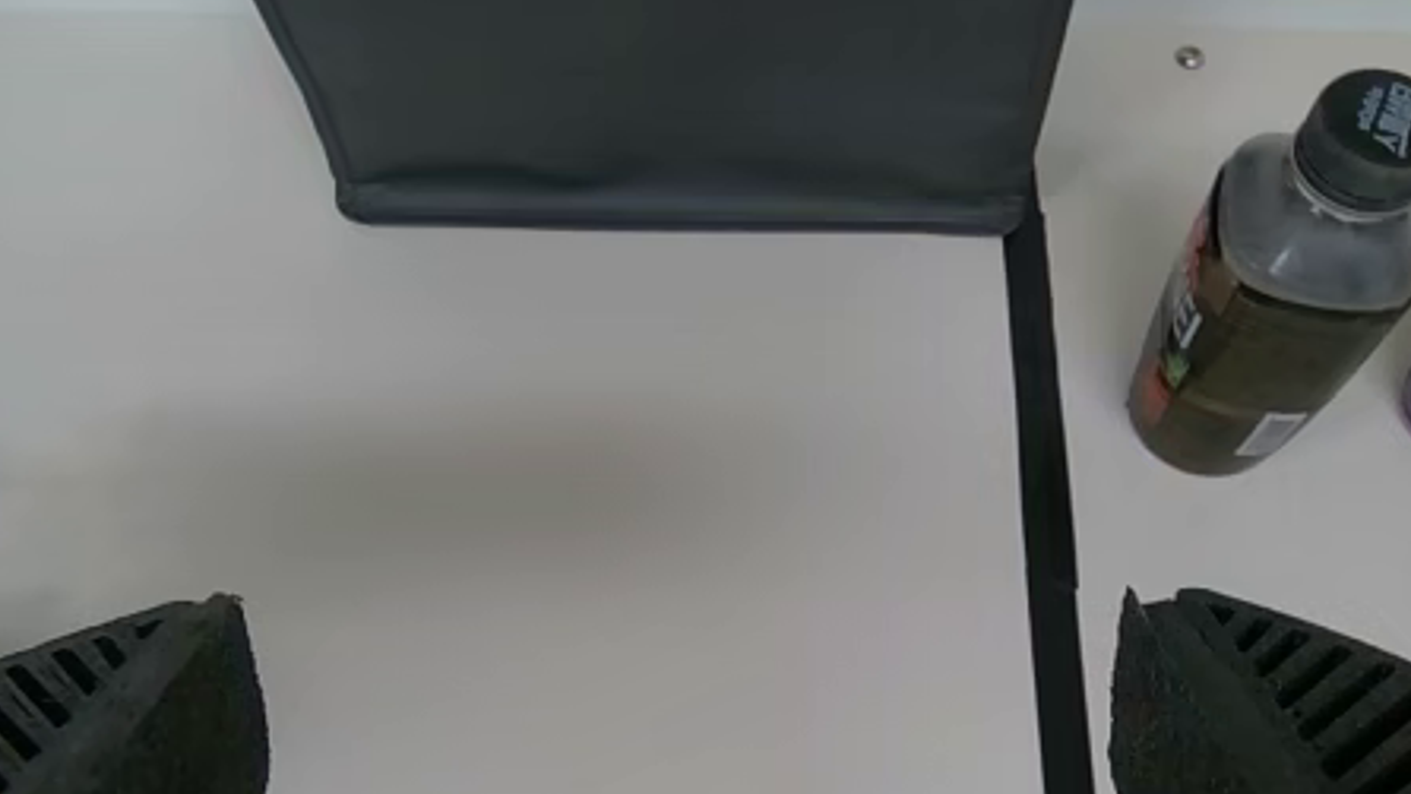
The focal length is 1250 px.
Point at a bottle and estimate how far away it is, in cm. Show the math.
Position in the image: (1298, 267)
Edges: (1198, 225), (1393, 322)
Span in pixels = √((1393 − 1198)² + (322 − 225)²) = 218 px
Physical span ≈ 6.8 cm
Distance = focal length × physical span ÷ span in pixels = 1250 × 6.8 ÷ 218 = 39.0 cm
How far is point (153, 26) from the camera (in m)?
0.586
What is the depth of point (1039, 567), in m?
0.475
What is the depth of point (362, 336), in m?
0.515
